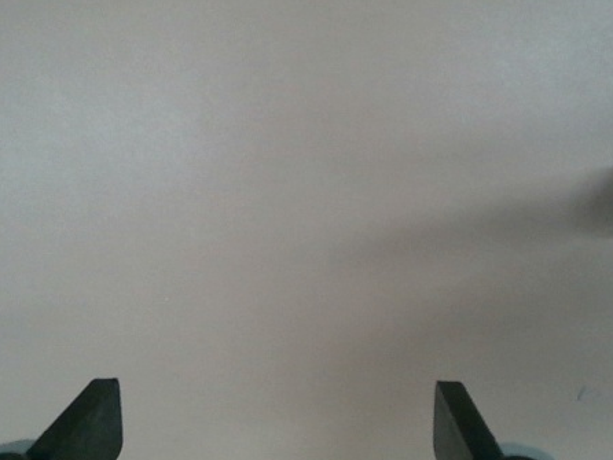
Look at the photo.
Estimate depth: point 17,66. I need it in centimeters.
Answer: 54.9 cm
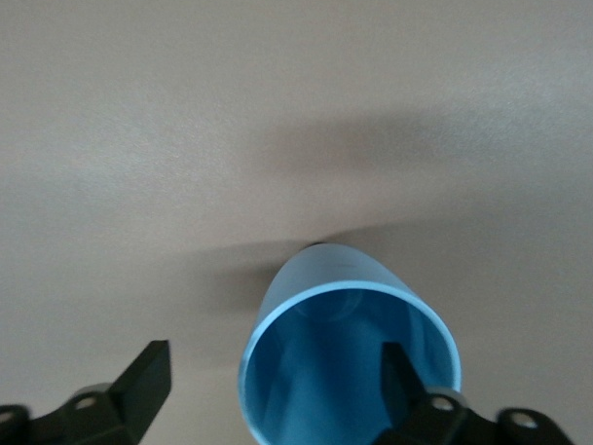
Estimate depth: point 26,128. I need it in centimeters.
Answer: 20.5 cm
